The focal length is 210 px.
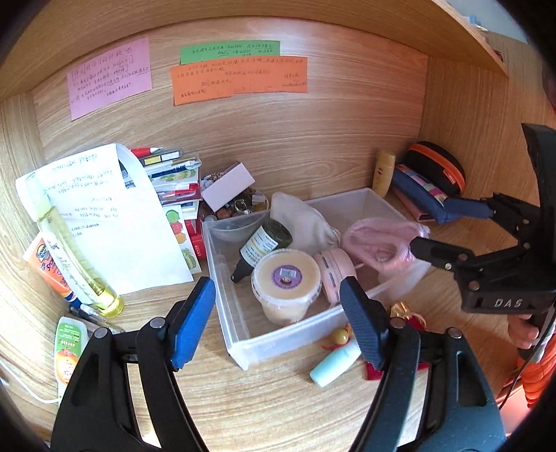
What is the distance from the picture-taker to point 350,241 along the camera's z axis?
0.258m

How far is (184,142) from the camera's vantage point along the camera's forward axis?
0.943 feet

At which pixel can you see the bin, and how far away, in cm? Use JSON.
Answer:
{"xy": [243, 334], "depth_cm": 21.2}

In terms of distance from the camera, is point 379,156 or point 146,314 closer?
point 146,314

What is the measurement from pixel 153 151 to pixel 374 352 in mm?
327

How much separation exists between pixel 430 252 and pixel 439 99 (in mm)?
440

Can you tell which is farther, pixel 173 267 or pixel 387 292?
pixel 173 267

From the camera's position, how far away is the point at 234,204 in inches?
11.55

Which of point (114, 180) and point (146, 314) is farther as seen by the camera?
point (146, 314)

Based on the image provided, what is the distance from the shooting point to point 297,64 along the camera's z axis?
265mm

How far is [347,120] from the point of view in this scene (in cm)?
35.4

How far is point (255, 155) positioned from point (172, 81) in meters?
0.183

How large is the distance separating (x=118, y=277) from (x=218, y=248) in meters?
0.158

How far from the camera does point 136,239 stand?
21.1 cm

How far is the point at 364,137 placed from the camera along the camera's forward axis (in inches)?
15.26

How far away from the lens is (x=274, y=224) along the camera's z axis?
244mm

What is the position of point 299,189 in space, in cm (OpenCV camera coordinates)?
(4.2, -6.9, 41.1)

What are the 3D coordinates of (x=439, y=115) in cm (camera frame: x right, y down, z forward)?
(36.9, -25.0, 33.4)
